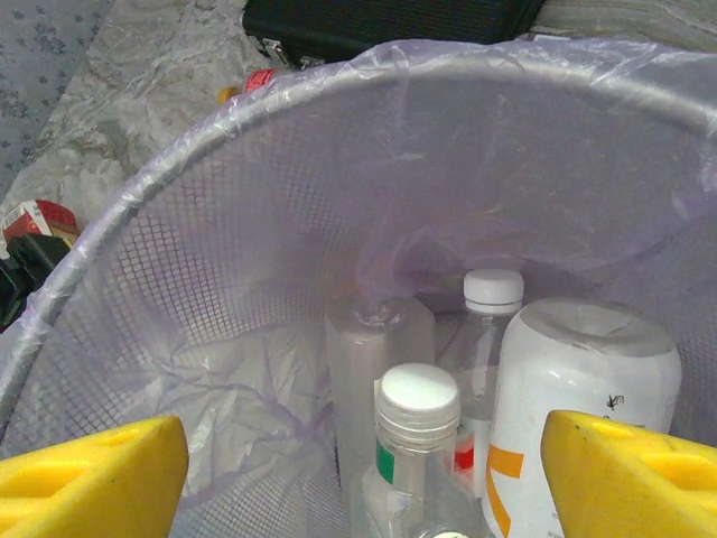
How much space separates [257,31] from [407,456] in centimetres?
46.5

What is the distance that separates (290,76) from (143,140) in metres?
0.523

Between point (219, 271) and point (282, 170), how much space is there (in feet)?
0.195

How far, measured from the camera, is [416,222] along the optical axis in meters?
0.173

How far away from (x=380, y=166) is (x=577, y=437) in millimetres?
100

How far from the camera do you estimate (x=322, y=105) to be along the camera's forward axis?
0.436 feet

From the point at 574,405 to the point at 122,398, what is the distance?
0.176m

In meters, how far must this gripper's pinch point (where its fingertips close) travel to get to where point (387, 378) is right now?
0.124

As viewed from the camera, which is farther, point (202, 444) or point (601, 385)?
point (202, 444)

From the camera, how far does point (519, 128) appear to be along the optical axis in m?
0.120

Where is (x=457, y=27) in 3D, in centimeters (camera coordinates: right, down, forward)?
(8.7, -21.5, 38.5)

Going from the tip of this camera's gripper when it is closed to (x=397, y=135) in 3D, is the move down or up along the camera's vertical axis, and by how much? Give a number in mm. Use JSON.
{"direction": "up", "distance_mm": 77}

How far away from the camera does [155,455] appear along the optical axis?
8.1 cm

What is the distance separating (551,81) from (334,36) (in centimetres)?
38.0

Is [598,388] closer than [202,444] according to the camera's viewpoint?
Yes

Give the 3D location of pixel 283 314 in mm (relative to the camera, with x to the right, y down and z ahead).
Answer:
(-40, 23, 228)

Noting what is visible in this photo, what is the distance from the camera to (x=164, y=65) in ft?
1.993

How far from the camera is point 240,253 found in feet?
0.609

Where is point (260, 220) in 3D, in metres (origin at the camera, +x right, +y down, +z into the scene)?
(-0.040, -0.020, 0.174)

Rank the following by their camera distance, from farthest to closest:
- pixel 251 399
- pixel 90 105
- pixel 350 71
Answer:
pixel 90 105, pixel 251 399, pixel 350 71

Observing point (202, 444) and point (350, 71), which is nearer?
point (350, 71)

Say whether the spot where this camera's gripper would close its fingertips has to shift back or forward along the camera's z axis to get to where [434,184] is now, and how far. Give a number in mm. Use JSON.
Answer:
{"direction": "forward", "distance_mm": 57}

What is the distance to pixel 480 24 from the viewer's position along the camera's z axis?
37.8cm

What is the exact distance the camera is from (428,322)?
0.824 feet

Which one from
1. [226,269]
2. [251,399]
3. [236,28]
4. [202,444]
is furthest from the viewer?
[236,28]

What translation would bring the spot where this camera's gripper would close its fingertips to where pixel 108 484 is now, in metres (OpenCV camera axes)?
(-0.040, -0.002, -0.027)

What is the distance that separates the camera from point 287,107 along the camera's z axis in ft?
0.446
